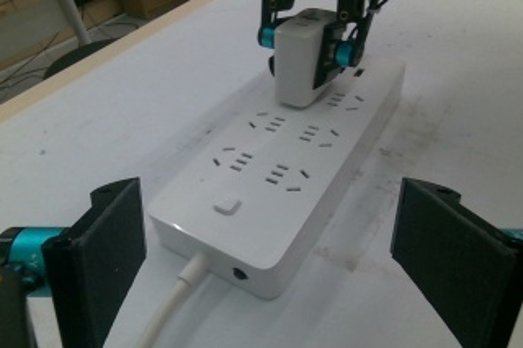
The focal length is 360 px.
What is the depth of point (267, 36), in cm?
24.8
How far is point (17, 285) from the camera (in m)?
0.063
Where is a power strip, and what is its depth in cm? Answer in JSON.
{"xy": [245, 208], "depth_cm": 19.3}
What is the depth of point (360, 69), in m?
0.274
